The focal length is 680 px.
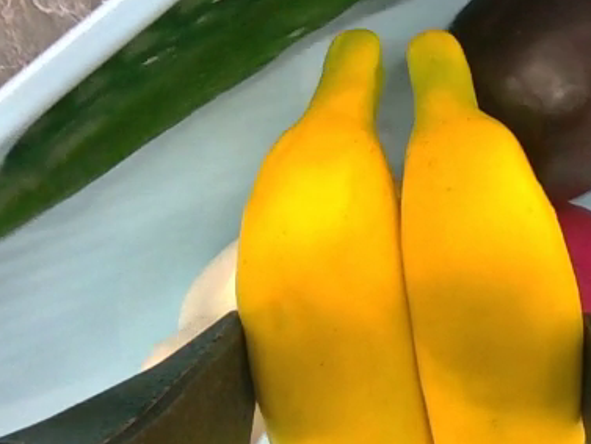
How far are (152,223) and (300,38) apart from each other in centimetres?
6.8

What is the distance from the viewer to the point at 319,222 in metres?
0.127

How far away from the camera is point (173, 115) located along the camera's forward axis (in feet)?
0.571

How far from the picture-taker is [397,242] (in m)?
0.131

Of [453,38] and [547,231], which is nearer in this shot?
[547,231]

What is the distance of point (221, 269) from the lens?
0.197 m

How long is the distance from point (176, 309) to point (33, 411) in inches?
1.99

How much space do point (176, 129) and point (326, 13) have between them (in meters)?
0.053

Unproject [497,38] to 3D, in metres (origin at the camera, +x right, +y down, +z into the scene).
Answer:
(0.048, -0.044, 0.157)

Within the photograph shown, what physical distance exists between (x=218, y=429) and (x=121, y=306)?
10.0 cm

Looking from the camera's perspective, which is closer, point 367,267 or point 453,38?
point 367,267

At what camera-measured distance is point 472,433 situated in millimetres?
128

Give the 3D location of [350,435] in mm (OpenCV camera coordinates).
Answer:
(11, 42, 131)

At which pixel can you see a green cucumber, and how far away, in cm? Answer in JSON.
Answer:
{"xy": [237, 24], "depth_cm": 16.7}

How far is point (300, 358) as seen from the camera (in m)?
0.129

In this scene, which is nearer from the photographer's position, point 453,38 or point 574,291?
point 574,291

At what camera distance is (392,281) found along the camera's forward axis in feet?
0.420

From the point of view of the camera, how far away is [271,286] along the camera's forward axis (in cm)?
13.0
